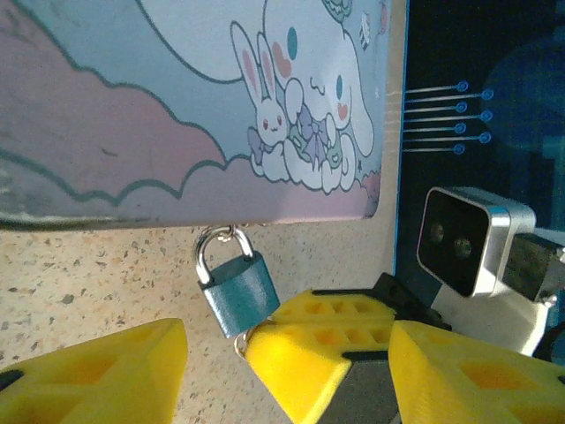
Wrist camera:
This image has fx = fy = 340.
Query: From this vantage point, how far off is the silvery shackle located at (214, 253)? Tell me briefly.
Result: Looking through the camera, the silvery shackle located at (214, 253) is about 18.0 centimeters away.
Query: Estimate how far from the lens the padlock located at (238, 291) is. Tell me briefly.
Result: Along the camera's viewing axis, the padlock located at (238, 291) is 12.1 centimeters out.
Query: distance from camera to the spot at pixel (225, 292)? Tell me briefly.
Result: In this image, the depth of the spot at pixel (225, 292) is roughly 12.0 centimeters.
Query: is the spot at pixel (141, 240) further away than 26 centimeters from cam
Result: No
